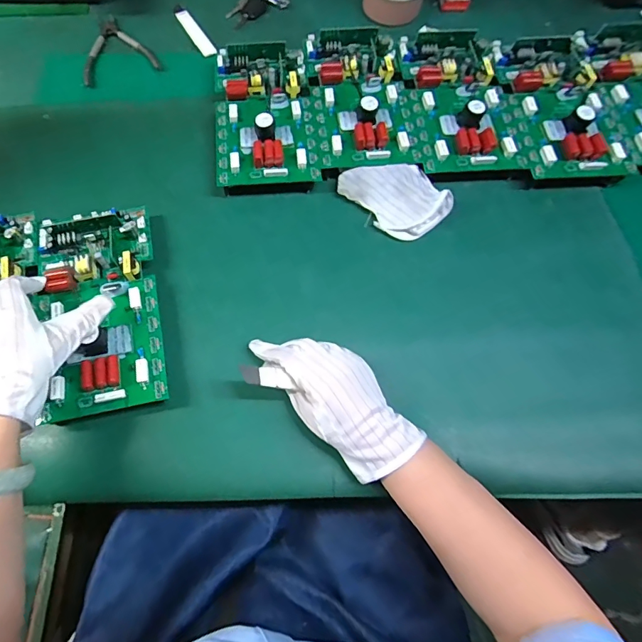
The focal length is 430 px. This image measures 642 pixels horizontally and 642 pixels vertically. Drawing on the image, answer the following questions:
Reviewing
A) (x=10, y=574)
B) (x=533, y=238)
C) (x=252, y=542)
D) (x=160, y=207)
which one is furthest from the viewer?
(x=533, y=238)

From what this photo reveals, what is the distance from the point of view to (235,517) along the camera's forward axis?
48.4 cm

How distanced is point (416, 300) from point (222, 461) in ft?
0.891

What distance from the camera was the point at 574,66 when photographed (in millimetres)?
584

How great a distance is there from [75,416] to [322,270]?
0.993 ft

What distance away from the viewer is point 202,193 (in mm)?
515

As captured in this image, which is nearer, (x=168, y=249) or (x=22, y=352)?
(x=22, y=352)

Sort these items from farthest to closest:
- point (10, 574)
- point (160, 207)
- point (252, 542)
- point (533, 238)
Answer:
point (533, 238) > point (160, 207) > point (252, 542) > point (10, 574)

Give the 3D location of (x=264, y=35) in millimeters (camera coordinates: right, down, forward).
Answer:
(-87, -438, 621)

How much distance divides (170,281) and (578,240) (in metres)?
0.487

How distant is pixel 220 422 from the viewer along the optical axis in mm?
435

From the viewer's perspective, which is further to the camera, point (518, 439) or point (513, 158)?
point (513, 158)

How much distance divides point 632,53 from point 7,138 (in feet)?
2.755

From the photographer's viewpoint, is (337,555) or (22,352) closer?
(22,352)

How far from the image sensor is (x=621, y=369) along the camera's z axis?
1.735 feet

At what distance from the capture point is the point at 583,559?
3.482 feet

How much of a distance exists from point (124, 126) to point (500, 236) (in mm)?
482

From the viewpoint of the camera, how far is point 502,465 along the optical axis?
460mm

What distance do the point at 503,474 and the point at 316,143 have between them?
1.349 feet

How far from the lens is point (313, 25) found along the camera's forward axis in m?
0.627

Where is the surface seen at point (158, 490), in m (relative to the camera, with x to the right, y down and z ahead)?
(-0.161, 0.164, 0.418)

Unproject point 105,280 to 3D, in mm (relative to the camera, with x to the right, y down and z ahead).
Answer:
(-234, -44, 435)

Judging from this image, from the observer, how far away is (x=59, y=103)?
0.533m
